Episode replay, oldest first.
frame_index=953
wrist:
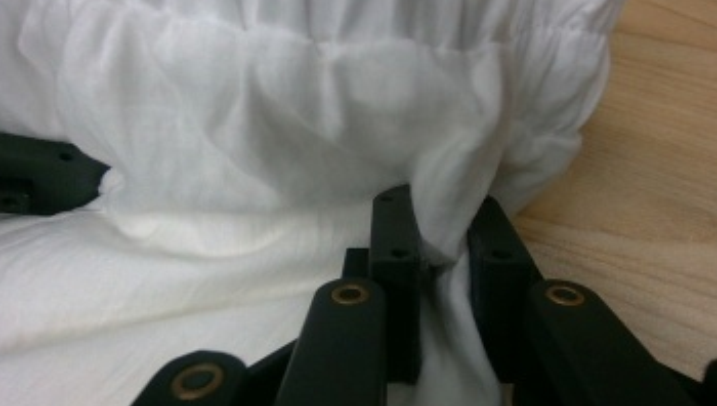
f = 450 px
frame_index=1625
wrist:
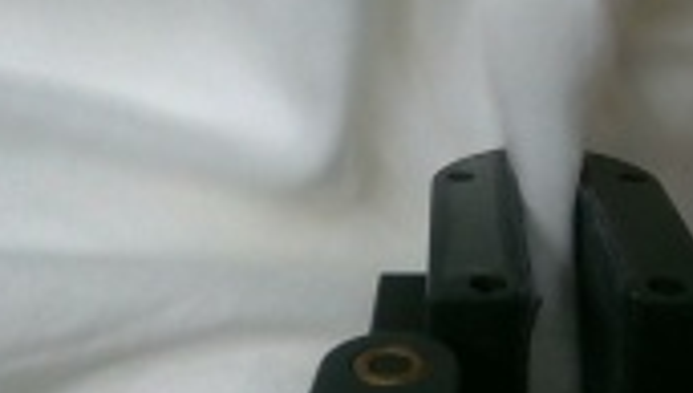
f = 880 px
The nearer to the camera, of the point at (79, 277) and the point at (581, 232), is the point at (581, 232).
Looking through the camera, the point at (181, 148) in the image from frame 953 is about 10 cm away.
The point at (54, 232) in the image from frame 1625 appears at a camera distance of 18 cm.
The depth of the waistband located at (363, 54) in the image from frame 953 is 9 cm.
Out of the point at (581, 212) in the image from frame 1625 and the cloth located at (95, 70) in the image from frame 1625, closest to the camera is the point at (581, 212) in the image from frame 1625.
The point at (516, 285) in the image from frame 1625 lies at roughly 8 cm from the camera.
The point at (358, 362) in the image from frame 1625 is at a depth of 7 cm.
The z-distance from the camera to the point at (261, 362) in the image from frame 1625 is 16 cm.
